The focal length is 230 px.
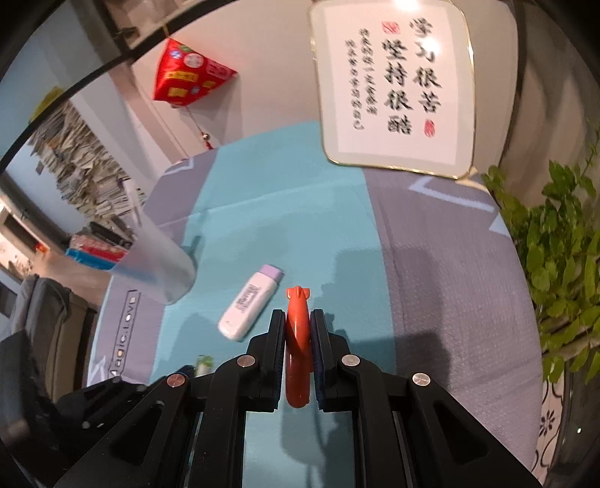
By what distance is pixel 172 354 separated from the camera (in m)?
0.208

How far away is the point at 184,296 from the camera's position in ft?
0.799

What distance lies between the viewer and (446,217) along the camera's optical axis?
20.1cm

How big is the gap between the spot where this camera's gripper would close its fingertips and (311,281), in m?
0.083

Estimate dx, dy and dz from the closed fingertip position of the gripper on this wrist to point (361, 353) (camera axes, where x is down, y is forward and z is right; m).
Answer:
(0.040, 0.036, 0.048)

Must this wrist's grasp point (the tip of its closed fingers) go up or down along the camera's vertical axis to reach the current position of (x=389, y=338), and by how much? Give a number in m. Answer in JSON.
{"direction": "down", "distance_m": 0.028}

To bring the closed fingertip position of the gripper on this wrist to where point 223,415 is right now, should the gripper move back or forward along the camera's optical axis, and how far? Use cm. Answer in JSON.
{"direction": "back", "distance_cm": 7.7}

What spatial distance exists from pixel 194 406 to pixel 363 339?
140 mm

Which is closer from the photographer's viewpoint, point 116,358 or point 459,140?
point 459,140

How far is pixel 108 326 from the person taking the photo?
0.844 ft

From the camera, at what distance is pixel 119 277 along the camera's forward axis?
0.595 ft

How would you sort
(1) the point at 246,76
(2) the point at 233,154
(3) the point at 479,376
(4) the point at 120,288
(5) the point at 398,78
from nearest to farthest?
(3) the point at 479,376 < (5) the point at 398,78 < (4) the point at 120,288 < (2) the point at 233,154 < (1) the point at 246,76

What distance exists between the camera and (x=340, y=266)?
210 millimetres

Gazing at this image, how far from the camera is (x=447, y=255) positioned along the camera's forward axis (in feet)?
0.599

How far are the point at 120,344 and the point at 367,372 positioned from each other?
0.325 metres

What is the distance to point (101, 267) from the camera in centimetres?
16.4

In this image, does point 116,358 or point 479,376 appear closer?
point 479,376

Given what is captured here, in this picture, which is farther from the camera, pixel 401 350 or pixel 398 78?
pixel 398 78

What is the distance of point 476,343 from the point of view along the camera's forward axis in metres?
0.136

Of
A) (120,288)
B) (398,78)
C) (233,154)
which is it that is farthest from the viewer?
(233,154)

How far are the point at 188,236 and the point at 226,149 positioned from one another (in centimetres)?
20.7

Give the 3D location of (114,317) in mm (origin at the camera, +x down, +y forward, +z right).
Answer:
(94, 262, -282)

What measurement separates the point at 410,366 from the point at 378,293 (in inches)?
2.66

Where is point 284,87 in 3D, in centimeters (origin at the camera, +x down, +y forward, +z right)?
(-42.0, 46.4, -3.4)

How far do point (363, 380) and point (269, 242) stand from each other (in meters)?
0.197

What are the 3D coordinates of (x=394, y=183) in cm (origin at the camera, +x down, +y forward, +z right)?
(-8.5, 24.2, 11.2)

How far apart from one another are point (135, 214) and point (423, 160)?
323 mm
